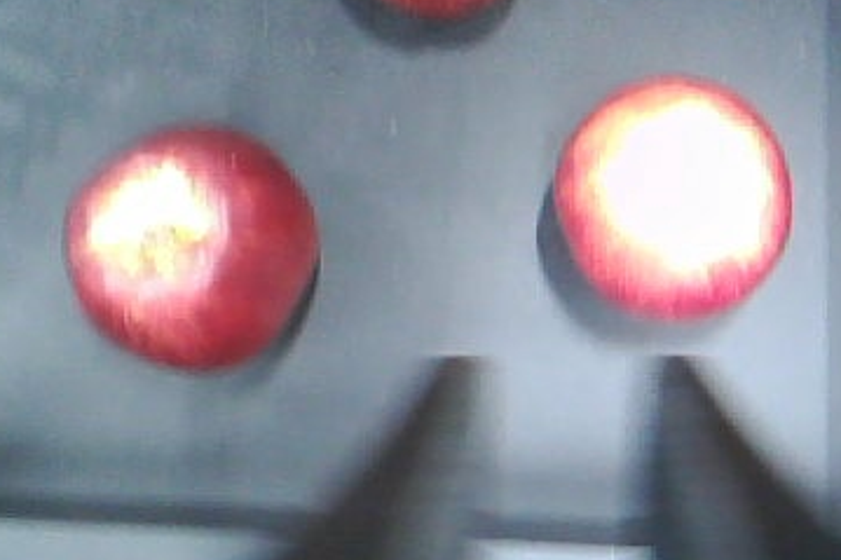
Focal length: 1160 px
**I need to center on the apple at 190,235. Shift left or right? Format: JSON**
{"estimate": "left"}

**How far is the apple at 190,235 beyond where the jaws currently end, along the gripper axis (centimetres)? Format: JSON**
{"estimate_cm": 20.1}

